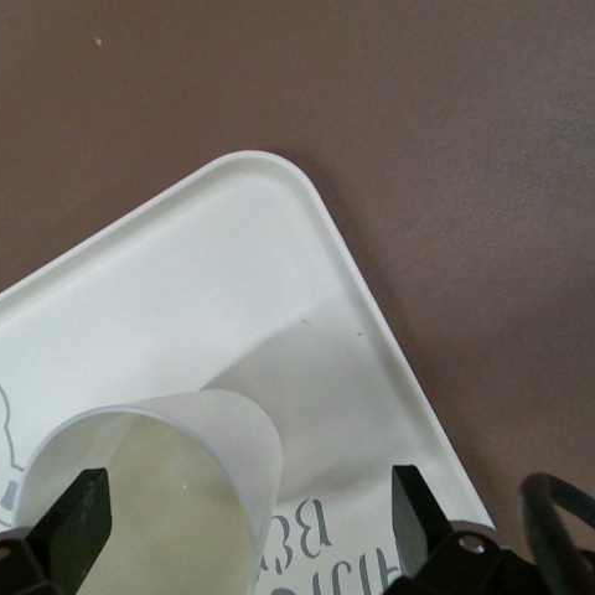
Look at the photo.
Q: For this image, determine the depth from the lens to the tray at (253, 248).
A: 211 mm
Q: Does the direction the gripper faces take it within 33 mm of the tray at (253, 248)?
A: No
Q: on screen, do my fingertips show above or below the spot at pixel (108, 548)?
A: Above
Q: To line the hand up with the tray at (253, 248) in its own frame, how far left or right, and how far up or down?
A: Left: 1 mm and up: 76 mm
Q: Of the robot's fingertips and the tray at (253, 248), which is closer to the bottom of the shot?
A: The robot's fingertips
